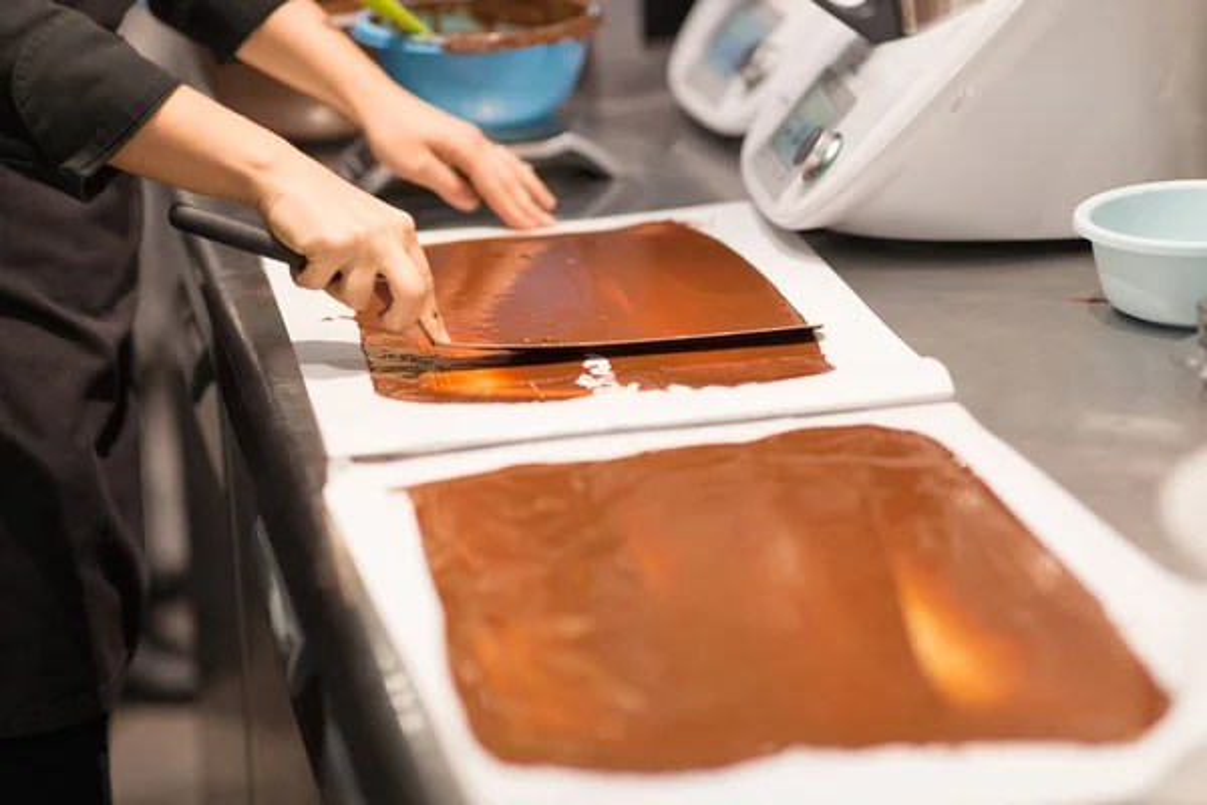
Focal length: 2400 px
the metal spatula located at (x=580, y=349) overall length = 0.41 meters
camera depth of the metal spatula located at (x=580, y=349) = 1.52 meters
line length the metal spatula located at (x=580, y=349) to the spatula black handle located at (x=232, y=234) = 0.23 meters
